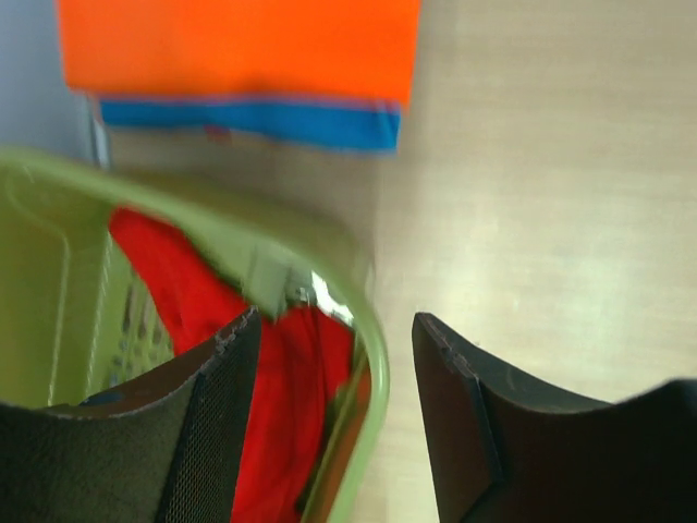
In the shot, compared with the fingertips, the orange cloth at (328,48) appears higher.
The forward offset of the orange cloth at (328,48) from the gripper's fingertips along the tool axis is 0.169 metres.
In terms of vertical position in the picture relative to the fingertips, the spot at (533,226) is further up.
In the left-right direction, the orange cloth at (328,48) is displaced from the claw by 0.007 metres to the left.
